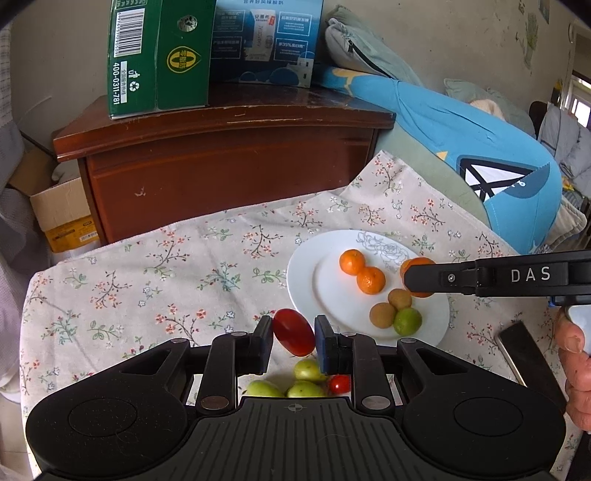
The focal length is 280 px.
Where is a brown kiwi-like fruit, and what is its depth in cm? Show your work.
Position in the image: (382, 314)
Edge pixels: (378, 327), (386, 302)
Size in the image = sqrt((386 - 378)^2 + (327 - 302)^2) = 26 px
True size: about 2.7 cm
Depth = focal length * true size / size in the image = 280 * 2.7 / 26 = 29.1 cm
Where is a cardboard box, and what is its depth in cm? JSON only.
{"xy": [159, 40], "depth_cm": 19.0}
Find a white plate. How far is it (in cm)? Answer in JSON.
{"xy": [318, 288], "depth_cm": 31.3}
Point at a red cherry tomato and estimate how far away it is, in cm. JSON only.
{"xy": [292, 329], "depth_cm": 14.3}
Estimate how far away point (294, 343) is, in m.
0.14
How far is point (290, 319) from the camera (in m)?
0.14
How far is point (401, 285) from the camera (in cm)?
33.4
